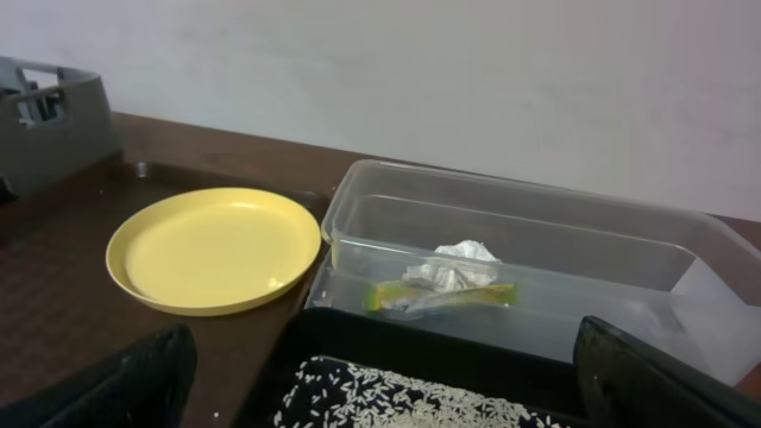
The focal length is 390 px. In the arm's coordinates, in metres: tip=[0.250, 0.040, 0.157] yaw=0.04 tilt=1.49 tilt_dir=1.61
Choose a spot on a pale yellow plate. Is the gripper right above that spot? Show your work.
Pale yellow plate: pixel (212, 251)
Where the gripper would land: below the image
Error right in the image ≈ -0.148 m
Error up in the image ≈ 0.236 m
Image right, in the arm's axes = (cos(yaw), sin(yaw)) = (cos(0.04), sin(0.04)) = (0.999, 0.040)
Image up, in the arm's axes = (-sin(yaw), cos(yaw)) = (-0.040, 0.999)
Move = error right × image right + error up × image up = -0.148 × (0.999, 0.040) + 0.236 × (-0.040, 0.999) = (-0.157, 0.230) m
Goal = tip + move = (0.250, 0.040) + (-0.157, 0.230) = (0.093, 0.270) m
Length of the move = √((-0.157)² + 0.230²) = 0.278 m
Lined up (within 0.02 m)? 0.278 ≥ 0.02, so no
